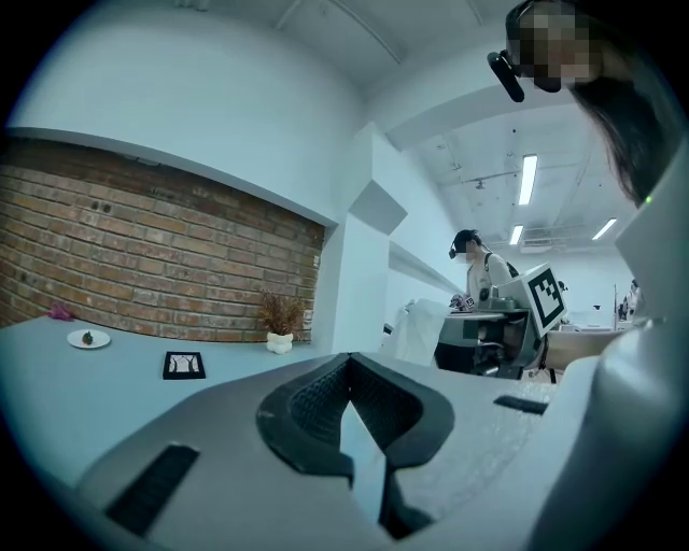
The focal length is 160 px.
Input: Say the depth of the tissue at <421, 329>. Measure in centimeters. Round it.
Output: Looks like 15 cm.
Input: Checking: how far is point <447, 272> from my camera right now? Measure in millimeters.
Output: Roughly 2345 mm.
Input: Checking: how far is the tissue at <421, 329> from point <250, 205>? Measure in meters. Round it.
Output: Somewhere around 0.84 m.
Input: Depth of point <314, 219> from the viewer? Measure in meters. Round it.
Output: 0.85 m.
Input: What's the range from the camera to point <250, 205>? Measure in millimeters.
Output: I'd say 675 mm.
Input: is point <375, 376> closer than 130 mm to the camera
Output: Yep.
